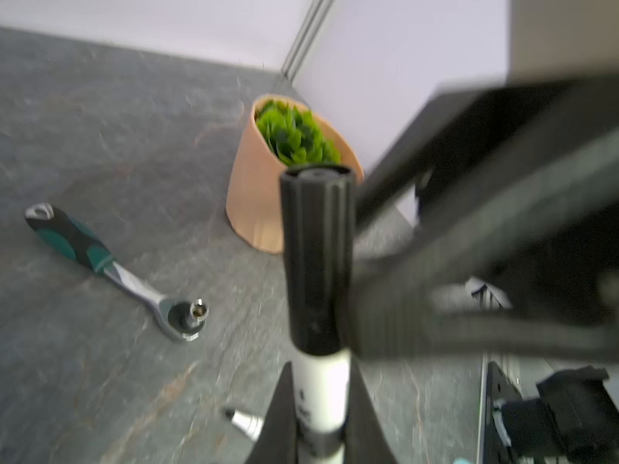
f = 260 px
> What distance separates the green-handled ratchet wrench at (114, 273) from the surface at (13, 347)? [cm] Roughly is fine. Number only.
6
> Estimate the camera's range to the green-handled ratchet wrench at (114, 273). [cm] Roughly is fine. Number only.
21
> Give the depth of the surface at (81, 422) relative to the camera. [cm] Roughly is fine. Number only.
17
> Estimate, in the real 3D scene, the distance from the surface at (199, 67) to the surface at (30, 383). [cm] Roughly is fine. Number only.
48
